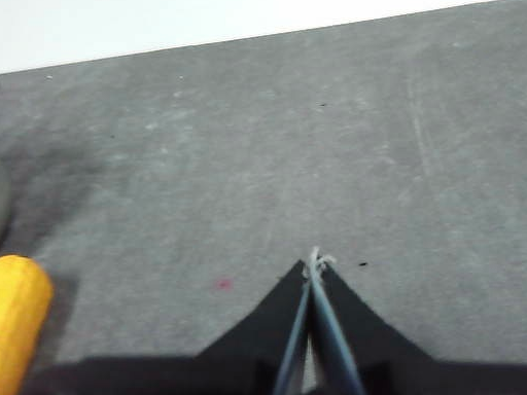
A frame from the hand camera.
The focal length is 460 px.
Horizontal and vertical move so the jaws point at the corn seen at (8, 330)?
=> left 0.162 m; down 0.091 m
Teleop check — nudging the hand 0.041 m forward, would it still be short of the corn seen at (8, 330)?
=> yes
